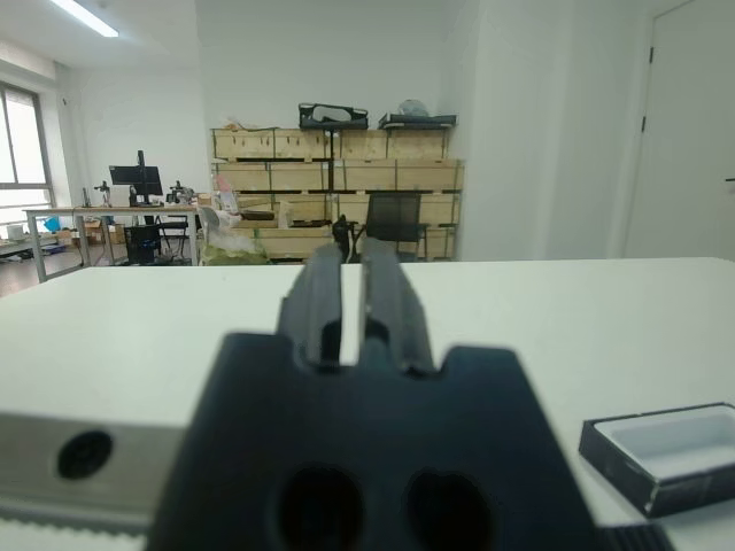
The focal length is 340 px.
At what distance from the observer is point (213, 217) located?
2.266 m

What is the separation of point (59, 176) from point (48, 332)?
4665 millimetres

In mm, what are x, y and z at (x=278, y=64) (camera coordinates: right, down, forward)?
(-605, -1865, 2969)

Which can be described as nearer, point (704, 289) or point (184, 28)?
point (704, 289)

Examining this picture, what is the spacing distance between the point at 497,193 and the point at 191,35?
127.38 inches

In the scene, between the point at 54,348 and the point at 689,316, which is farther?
the point at 689,316

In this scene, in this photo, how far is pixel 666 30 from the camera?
7.059 feet

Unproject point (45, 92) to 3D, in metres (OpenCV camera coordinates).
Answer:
(-3.304, -2.025, 3.607)

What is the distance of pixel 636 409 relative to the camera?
23.9 cm

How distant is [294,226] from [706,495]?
2.867 meters

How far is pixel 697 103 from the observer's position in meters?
1.992

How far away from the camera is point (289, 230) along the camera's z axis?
2.865m

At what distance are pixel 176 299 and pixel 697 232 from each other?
114.03 inches

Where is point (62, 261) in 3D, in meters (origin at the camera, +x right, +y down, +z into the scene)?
(-2.890, -0.163, 3.413)

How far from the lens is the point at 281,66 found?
116.99 inches

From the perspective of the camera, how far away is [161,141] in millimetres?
3541

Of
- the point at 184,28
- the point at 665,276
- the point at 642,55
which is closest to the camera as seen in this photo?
the point at 665,276

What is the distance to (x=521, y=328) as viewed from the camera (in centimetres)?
39.2

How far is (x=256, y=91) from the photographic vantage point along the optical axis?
3017 mm

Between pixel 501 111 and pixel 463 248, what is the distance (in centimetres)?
107.2

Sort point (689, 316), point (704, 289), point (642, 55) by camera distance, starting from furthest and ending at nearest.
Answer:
point (642, 55) → point (704, 289) → point (689, 316)

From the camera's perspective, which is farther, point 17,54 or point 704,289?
point 17,54

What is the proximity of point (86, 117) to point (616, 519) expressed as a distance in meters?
4.867
